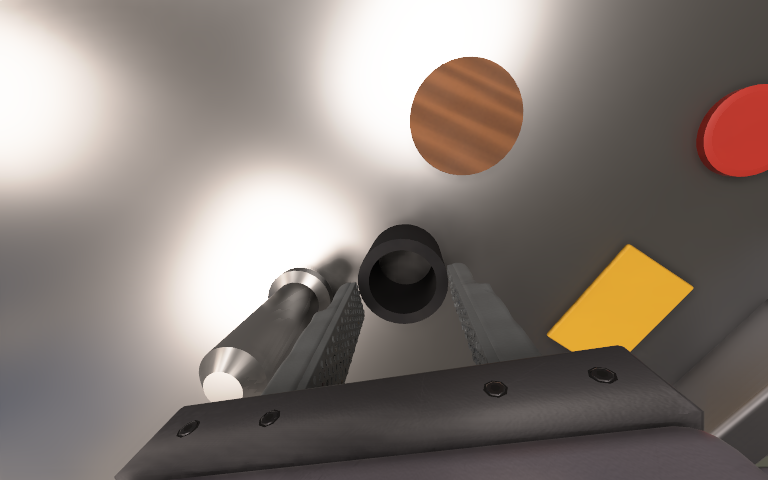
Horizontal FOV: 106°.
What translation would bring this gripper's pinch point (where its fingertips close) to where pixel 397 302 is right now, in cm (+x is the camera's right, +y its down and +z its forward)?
(-0.4, 1.1, 1.9)

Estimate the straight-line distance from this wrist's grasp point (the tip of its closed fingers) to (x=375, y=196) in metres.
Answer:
0.08

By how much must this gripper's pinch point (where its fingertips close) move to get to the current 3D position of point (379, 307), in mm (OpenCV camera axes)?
(-16, 11, 5)

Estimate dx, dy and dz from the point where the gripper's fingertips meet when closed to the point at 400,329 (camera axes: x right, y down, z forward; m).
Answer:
(0.001, 0.043, 0.062)

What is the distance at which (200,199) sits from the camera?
0.23 metres

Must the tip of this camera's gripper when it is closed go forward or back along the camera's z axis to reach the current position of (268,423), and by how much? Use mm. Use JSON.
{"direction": "back", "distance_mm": 118}

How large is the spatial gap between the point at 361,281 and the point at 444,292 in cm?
5.2

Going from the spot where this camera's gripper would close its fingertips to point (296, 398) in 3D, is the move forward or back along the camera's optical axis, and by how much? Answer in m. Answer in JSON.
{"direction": "back", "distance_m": 0.111}

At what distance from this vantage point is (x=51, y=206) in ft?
0.81

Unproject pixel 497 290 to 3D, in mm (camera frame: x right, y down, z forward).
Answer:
(89, 40, 230)

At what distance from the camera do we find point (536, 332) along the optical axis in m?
0.23

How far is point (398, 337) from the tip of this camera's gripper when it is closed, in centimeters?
8.1

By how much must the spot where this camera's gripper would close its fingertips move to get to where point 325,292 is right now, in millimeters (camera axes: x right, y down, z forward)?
(-59, 10, 50)

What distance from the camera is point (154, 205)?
238 millimetres

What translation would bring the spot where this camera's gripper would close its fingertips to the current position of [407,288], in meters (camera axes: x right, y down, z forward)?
(0.005, 0.006, 0.044)

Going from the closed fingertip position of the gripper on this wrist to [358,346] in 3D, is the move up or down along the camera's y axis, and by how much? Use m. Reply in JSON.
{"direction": "down", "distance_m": 0.059}

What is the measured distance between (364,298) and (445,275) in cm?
5.3

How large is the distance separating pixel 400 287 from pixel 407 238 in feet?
0.21

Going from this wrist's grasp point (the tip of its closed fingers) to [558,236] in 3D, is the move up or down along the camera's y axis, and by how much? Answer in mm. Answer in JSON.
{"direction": "up", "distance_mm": 34}

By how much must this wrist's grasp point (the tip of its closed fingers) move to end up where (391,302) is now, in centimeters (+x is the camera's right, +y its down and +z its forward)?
(-0.8, 1.1, 1.7)
